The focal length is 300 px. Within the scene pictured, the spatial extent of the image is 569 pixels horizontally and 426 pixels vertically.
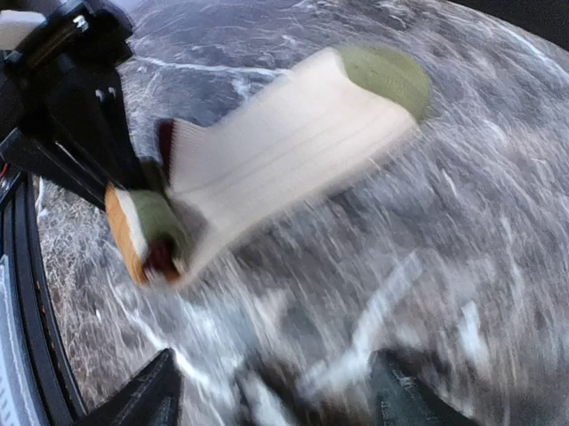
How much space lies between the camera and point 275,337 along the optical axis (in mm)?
114

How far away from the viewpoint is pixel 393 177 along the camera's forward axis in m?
0.126

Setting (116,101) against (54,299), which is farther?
(54,299)

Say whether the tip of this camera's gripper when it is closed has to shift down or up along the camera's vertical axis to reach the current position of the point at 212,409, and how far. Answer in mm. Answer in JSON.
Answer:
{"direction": "down", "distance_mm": 30}

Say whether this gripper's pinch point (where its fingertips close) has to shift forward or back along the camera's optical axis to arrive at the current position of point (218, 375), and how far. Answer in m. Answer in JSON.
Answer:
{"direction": "forward", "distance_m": 0.020}

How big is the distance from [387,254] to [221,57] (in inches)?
7.71

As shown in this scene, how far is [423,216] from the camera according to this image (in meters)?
0.114

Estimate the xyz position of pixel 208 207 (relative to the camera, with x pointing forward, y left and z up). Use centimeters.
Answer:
(14.7, 3.3, 0.3)

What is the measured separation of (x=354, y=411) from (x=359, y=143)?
0.375ft

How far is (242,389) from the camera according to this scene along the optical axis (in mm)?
108

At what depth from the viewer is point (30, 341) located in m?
0.163

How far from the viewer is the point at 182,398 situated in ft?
0.268

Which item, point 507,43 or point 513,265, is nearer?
point 513,265

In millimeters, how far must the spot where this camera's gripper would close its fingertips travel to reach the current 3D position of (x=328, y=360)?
21

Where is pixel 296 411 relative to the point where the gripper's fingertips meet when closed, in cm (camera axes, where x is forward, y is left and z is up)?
(0.4, -0.7, -2.3)

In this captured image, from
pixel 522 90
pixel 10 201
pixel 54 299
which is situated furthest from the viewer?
pixel 10 201

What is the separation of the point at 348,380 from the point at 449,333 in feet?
0.133

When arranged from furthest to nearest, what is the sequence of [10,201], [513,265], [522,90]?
[10,201], [522,90], [513,265]

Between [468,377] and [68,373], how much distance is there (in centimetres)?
20.8

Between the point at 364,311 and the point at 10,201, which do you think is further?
the point at 10,201

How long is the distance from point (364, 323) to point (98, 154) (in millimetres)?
133

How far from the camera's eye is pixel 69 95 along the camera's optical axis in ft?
0.322

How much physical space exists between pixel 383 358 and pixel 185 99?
20.5cm

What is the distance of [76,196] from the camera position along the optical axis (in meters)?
0.210

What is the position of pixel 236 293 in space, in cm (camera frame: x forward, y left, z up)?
(12.8, 1.7, -3.4)

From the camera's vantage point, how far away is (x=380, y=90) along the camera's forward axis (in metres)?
0.144

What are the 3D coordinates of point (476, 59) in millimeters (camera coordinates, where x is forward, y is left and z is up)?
(137, -118, 91)
